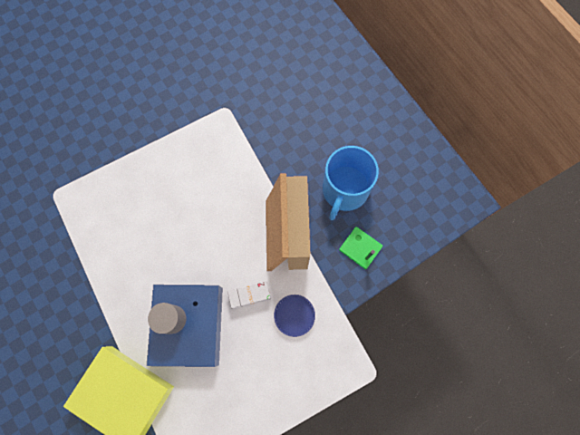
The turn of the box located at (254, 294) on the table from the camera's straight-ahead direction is 78 degrees.
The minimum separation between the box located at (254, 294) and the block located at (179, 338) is 1.2 cm.
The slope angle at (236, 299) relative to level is 0 degrees.
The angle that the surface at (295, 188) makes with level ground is 0 degrees.
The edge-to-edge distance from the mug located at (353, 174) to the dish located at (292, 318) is 14.4 cm.
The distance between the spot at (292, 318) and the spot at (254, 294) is 8.1 cm.
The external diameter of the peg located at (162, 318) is 4.7 cm.
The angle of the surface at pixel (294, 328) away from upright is 90 degrees.
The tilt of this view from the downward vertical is 14 degrees.
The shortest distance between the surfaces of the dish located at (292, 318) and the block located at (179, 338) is 9.4 cm.
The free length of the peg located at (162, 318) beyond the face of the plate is 5.9 cm.
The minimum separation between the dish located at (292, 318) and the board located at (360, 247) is 10.7 cm.
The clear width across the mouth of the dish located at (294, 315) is 6.8 cm.
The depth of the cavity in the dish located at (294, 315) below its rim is 1.0 cm.
